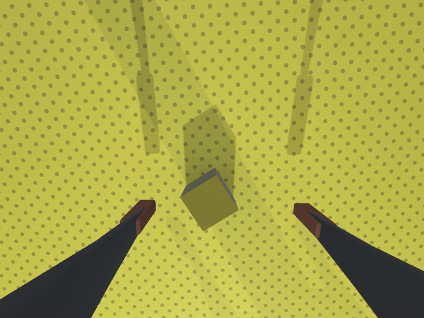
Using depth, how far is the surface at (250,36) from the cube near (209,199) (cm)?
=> 12.1 centimeters.
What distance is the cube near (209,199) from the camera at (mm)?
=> 116 millimeters.
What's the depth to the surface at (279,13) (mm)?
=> 128 millimeters.
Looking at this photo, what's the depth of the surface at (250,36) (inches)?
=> 5.1 inches.
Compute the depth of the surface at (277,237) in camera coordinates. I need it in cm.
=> 15.0 centimeters.
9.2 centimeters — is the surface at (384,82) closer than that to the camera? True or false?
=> False.
